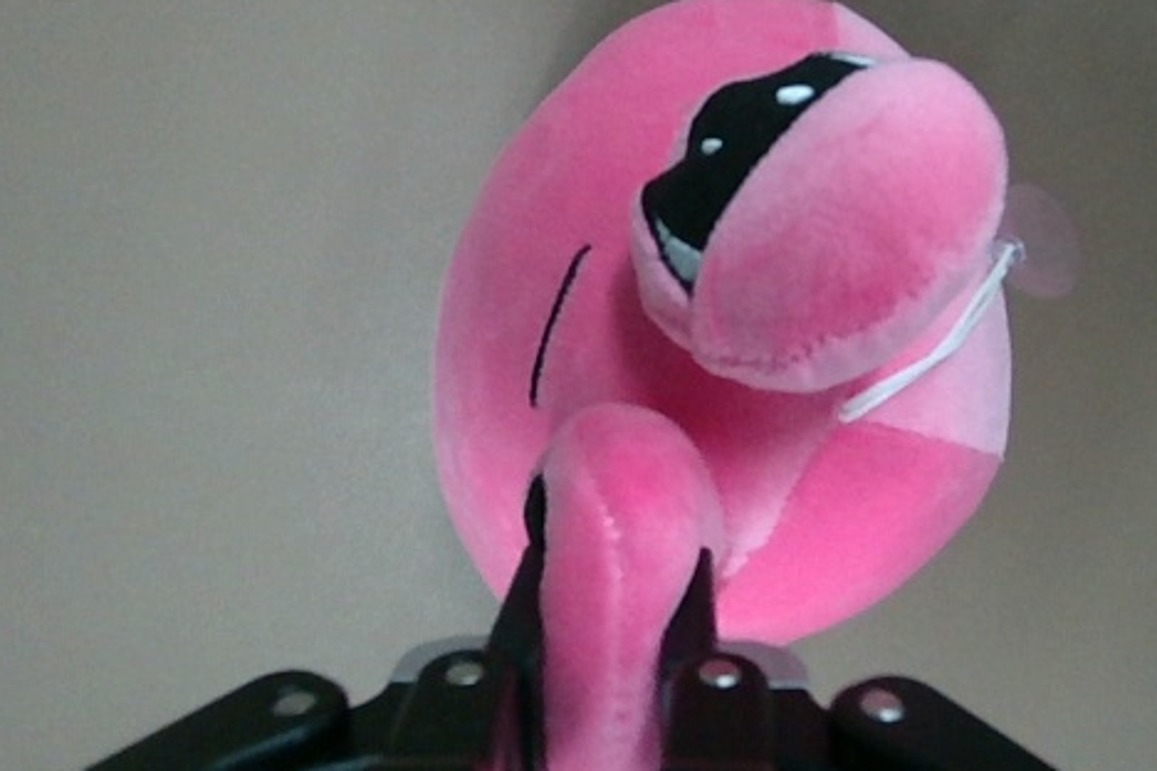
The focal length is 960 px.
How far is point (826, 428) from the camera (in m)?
0.179
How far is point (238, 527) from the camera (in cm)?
33.0
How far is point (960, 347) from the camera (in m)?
0.184
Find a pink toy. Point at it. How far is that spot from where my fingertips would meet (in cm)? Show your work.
Where the fingertips would meet: at (617, 642), depth ~ 16.4 cm
Pink toy: at (723, 317), depth ~ 15.0 cm
Forward = object depth - fingertip depth = 15.0 - 16.4 = -1.4 cm
Right of the fingertips ~ 1.7 cm
Down from the fingertips ~ -5.6 cm
Distance = sqrt(forward**2 + right**2 + down**2) = sqrt((-1.4)**2 + 1.7**2 + (-5.6)**2) = 6.0 cm
